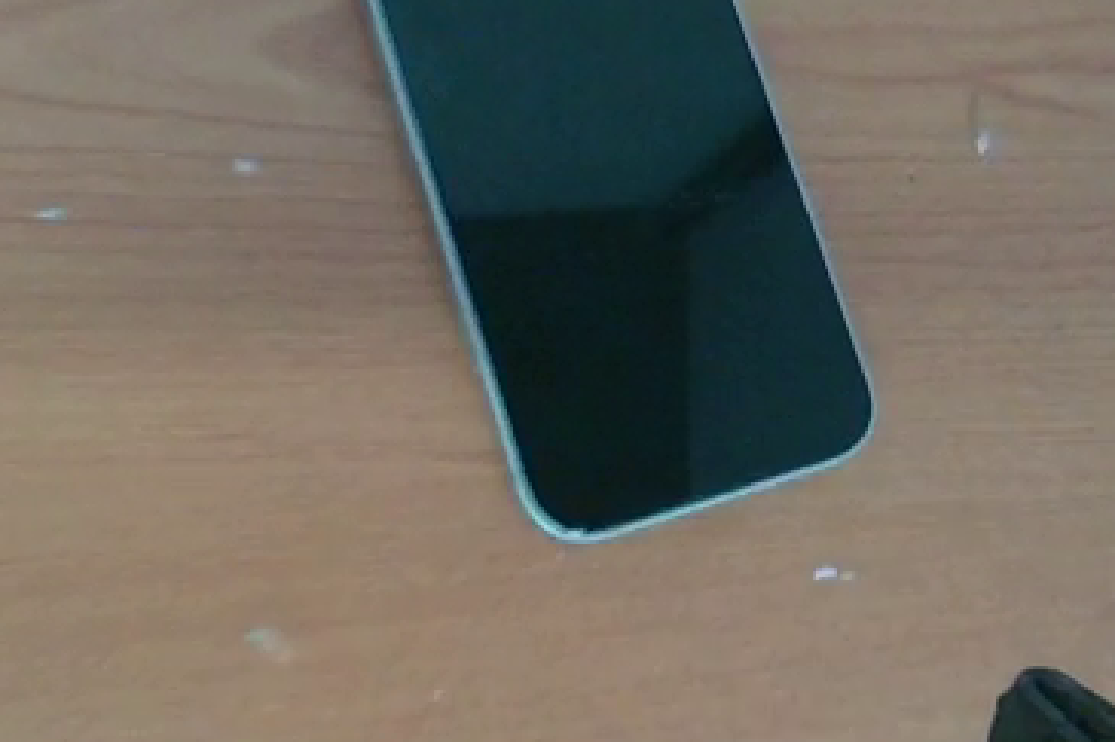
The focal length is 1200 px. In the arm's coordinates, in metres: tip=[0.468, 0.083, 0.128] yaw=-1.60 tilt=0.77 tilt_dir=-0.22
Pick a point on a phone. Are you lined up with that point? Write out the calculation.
Phone: pixel (652, 306)
Where the gripper would land if lowered vertically: (357, 662)
Gap right in the image ≈ 0.054 m
Gap up in the image ≈ 0.064 m
Image right, in the arm's axes = (cos(yaw), sin(yaw)) = (cos(-1.60), sin(-1.60)) = (-0.029, -1.000)
Image up, in the arm's axes = (-sin(yaw), cos(yaw)) = (1.000, -0.029)
Move = gap right * image right + gap up * image up = 0.054 * (-0.029, -1.000) + 0.064 * (1.000, -0.029) = (0.062, -0.056) m
New position = tip + move = (0.468, 0.083) + (0.062, -0.056) = (0.530, 0.027) m
Distance to move = sqrt(0.062^2 + (-0.056)^2) = 0.084 m
Lined up (within 0.02 m)? 0.084 >= 0.02, so no
